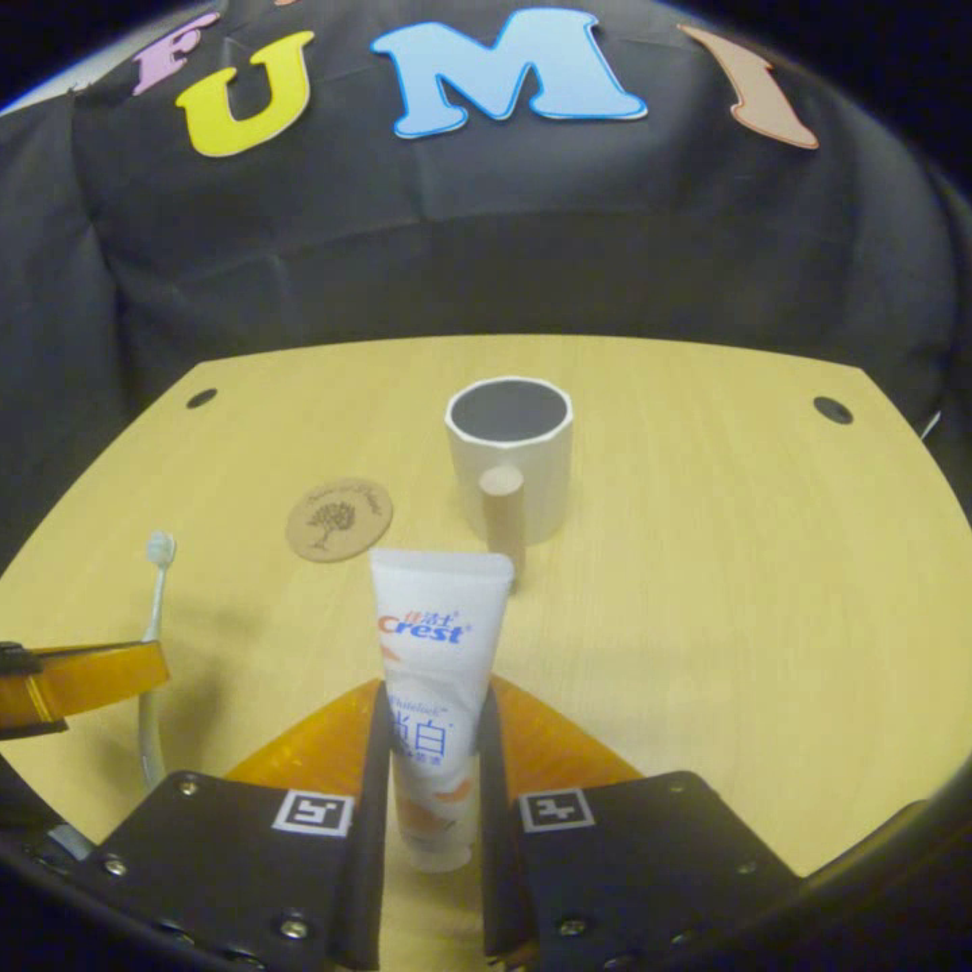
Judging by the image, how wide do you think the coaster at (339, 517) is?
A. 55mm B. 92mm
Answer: B. 92mm
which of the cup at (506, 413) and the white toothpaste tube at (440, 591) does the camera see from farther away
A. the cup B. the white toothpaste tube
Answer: A. the cup
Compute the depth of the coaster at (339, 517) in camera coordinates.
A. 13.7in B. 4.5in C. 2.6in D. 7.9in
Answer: A. 13.7in
